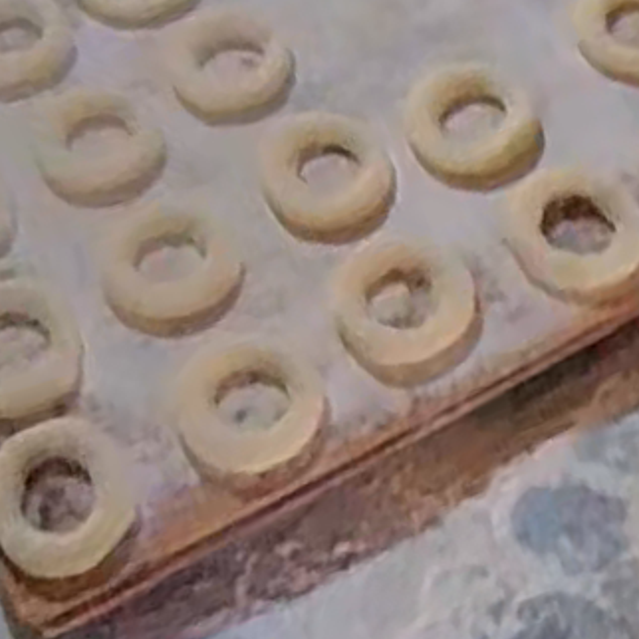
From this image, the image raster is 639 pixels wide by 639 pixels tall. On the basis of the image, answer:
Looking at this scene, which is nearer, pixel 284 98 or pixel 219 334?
pixel 219 334

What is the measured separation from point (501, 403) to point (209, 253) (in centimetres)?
17.7

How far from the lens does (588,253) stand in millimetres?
665

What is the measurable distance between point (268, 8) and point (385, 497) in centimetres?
31.2

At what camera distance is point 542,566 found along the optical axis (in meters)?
0.622

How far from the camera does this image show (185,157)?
0.716m

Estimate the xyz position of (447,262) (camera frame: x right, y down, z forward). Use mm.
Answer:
(68, -30, 663)

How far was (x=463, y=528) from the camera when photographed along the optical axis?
2.085 ft

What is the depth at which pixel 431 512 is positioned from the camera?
2.121 ft

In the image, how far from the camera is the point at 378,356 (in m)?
0.644

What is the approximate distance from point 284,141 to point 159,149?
0.073 metres

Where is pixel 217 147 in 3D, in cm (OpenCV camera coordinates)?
(-5.8, -9.8, 71.8)

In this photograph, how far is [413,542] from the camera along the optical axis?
25.11 inches

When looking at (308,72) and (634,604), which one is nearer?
(634,604)

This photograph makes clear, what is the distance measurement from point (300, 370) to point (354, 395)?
0.032 metres

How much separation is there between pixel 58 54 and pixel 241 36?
0.384ft

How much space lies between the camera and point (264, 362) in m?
0.647

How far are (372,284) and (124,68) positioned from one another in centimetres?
21.7

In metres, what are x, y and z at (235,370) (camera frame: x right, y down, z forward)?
(-0.043, 0.026, 0.645)

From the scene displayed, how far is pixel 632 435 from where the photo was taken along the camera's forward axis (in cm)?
65.3

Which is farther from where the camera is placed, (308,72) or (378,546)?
(308,72)
